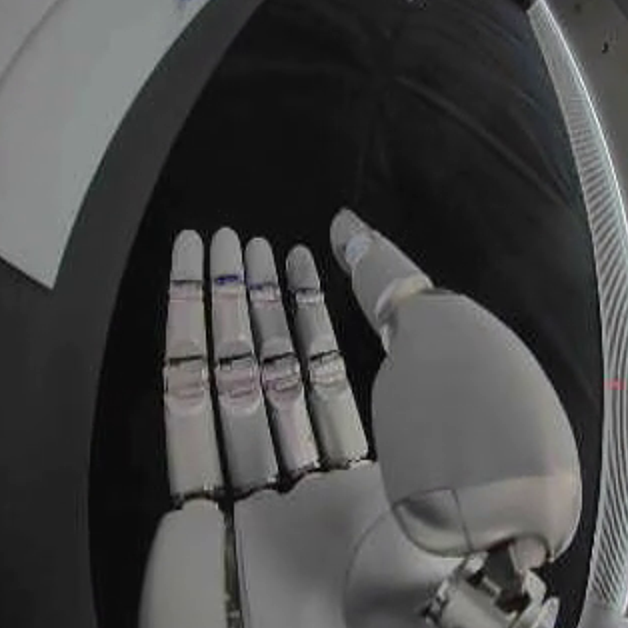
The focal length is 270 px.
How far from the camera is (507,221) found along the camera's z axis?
771 millimetres

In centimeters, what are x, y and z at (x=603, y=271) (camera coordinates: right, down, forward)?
(143.1, -17.4, 81.0)

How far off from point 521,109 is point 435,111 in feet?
2.21

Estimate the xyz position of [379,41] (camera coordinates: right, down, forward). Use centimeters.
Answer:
(20.7, -84.7, 80.2)

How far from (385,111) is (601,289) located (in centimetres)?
126.9

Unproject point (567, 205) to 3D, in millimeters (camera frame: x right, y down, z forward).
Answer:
(1232, -446, 883)

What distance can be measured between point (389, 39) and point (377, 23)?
87mm

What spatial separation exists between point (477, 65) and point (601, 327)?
1.21 meters

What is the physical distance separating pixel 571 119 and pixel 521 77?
0.47 meters

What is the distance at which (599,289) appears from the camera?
81.8cm

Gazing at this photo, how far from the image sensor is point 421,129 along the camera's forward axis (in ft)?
2.50

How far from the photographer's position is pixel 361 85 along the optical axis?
2.456 ft

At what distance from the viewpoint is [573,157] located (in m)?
0.99

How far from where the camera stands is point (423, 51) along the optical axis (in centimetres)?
84.1

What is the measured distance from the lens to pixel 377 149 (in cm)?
71.5

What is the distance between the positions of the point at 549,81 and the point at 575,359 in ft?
5.49

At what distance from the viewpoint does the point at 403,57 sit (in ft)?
2.66

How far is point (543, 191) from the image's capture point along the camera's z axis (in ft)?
2.80
